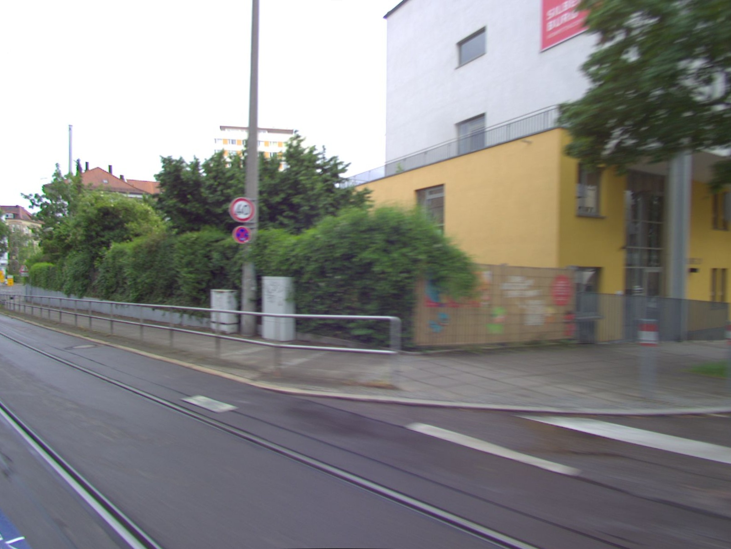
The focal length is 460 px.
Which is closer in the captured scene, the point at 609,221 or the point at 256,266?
the point at 256,266

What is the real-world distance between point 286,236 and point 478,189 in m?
8.83

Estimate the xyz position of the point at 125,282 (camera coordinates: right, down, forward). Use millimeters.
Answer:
(-9177, 277, 16966)

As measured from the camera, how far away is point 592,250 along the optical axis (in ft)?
50.1

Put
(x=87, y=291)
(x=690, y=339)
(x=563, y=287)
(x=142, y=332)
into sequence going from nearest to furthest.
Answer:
(x=563, y=287) < (x=142, y=332) < (x=690, y=339) < (x=87, y=291)

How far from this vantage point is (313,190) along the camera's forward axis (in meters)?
11.8

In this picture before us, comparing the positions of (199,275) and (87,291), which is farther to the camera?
(87,291)

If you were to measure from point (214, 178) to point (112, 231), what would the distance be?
9.92 m

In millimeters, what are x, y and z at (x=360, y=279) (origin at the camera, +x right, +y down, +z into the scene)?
(-111, 94, 9134)

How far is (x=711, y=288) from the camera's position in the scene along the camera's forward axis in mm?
19690

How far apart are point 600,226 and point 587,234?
2.43 feet

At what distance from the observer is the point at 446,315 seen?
8.75 metres

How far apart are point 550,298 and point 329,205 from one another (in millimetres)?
5997

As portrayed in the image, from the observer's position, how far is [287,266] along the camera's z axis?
10.3m

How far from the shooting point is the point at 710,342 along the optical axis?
544 inches

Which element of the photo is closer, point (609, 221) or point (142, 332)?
point (142, 332)

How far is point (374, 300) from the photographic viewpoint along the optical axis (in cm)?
871

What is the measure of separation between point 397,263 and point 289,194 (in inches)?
214

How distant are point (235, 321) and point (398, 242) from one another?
5.35 metres

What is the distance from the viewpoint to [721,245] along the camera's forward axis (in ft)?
66.1

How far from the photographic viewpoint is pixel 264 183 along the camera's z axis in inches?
516

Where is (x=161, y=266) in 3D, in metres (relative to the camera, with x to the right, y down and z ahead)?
(-6.96, -0.27, 15.13)

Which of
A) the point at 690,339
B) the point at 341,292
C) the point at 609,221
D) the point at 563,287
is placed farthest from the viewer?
the point at 609,221
